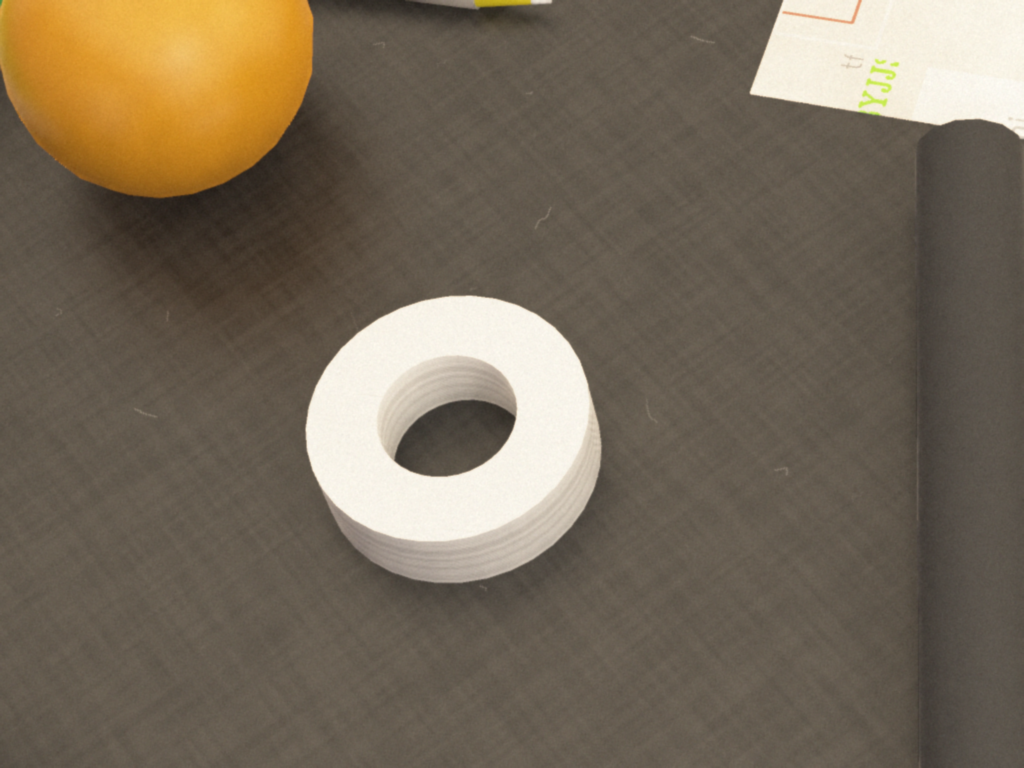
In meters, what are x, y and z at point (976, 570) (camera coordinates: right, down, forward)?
(0.095, 0.038, 0.572)

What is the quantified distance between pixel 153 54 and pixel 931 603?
217 mm

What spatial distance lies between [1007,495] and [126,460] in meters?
0.206

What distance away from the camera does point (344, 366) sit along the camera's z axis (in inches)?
24.94

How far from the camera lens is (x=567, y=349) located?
626mm

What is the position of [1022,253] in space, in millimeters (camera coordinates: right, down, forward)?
(113, -29, 619)

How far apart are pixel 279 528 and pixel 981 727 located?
17.2 centimetres

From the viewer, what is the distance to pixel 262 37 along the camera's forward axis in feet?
2.131

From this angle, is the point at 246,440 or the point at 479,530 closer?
the point at 479,530

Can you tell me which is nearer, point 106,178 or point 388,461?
point 388,461

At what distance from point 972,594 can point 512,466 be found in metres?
0.106

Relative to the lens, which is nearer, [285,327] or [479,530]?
[479,530]

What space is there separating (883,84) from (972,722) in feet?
0.605

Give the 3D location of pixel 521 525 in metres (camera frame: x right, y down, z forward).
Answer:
(0.002, 0.031, 0.607)

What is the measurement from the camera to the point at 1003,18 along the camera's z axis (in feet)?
2.227

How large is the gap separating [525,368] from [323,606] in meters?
0.070

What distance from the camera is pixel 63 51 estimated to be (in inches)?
25.30

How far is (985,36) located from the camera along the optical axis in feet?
2.221

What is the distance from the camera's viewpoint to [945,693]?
1.838 feet

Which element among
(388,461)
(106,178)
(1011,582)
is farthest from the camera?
(106,178)

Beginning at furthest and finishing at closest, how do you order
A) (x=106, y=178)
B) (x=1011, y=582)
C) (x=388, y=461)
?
(x=106, y=178), (x=388, y=461), (x=1011, y=582)

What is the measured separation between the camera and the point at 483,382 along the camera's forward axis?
2.090 feet

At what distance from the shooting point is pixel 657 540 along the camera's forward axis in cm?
61.7
